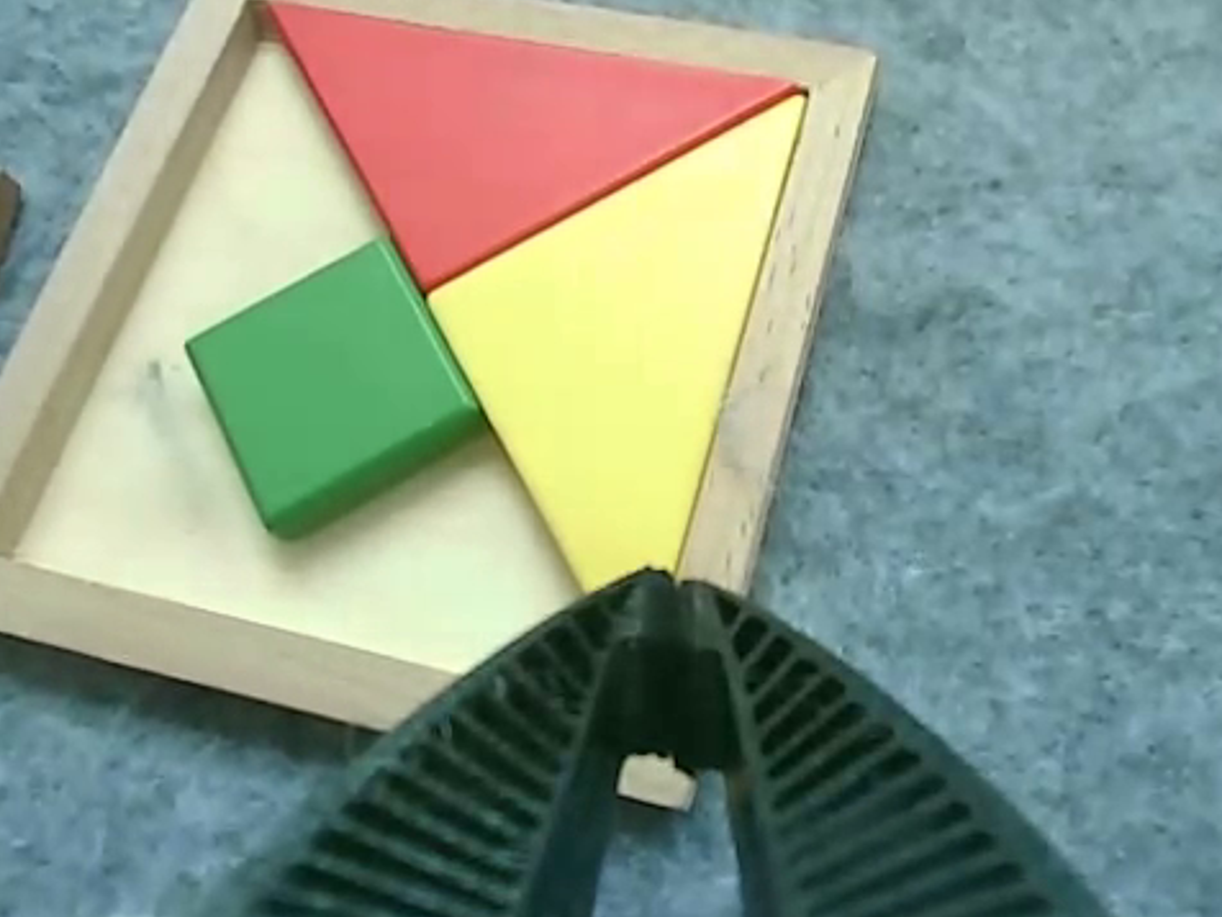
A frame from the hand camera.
Input: In the real world, how wide is the green square at (x=340, y=391) (cm)? Just the number.
Output: 3.4
Input: Depth of the red triangle at (x=481, y=139) from the viewer (cm)? Just the number.
Output: 18.7
Input: For this image, determine the depth of the green square at (x=340, y=391). Report lengths in cm. Just the number.
Output: 17.0
Input: The yellow triangle at (x=596, y=335) is how far from the red triangle at (x=481, y=139) (cm)? Just the number.
Output: 4.1
